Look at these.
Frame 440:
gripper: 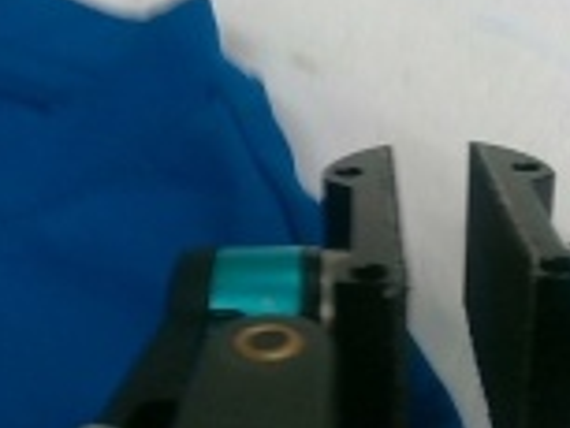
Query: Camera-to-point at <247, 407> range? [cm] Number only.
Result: 6.3
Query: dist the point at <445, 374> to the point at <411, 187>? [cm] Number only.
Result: 3.7
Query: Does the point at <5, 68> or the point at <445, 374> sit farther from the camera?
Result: point at <5, 68>
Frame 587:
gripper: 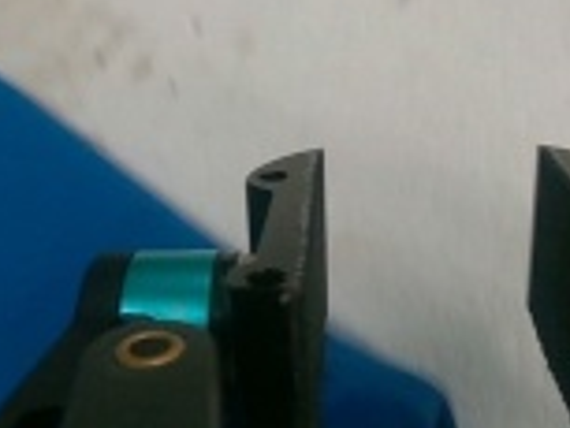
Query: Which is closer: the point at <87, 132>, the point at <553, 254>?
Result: point at <553, 254>
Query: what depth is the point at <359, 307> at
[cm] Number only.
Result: 13.6
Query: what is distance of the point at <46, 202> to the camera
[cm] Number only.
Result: 14.8
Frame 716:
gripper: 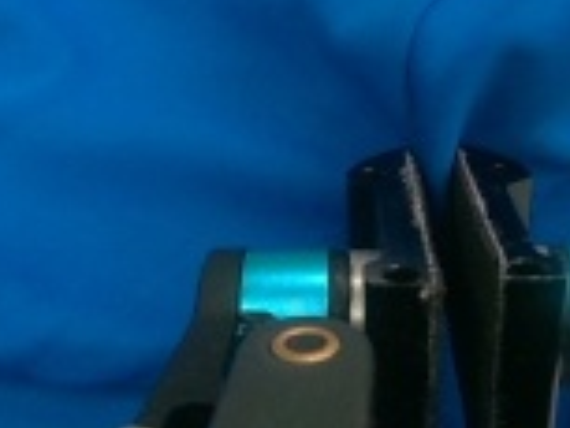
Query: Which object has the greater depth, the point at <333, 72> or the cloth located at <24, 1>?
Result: cloth located at <24, 1>
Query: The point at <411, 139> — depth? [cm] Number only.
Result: 11.7
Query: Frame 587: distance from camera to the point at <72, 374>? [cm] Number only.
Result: 7.6
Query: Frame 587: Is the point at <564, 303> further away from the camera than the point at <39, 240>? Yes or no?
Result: no
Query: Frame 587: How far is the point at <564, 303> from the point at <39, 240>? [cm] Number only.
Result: 8.9
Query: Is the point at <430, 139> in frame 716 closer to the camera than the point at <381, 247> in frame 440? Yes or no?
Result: no
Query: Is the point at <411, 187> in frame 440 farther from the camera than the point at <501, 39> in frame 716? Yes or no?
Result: yes
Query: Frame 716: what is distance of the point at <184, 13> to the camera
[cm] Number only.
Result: 14.1
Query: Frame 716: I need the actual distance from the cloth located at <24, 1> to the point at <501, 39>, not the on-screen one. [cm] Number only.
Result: 8.7
